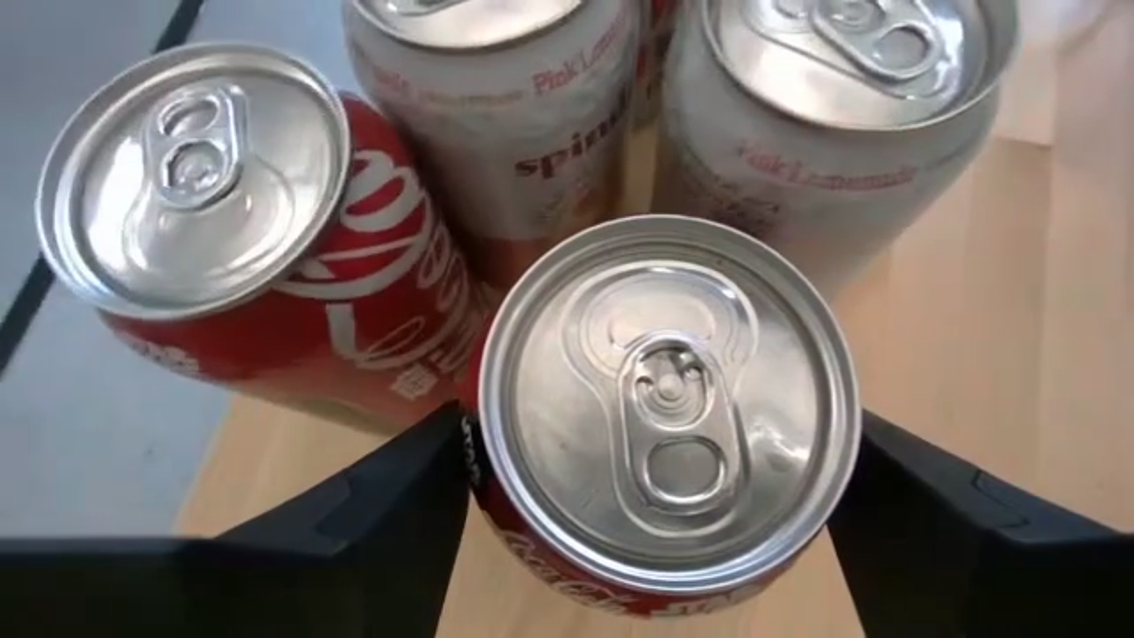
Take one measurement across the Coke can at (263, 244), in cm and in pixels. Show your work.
Real span ≈ 5.7 cm
Endpoints: (212, 381), (325, 82)
Apparent span = √((325 − 212)² + (381 − 82)²) = 320 px
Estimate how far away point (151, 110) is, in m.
0.10
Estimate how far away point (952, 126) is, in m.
0.10
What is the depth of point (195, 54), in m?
0.10
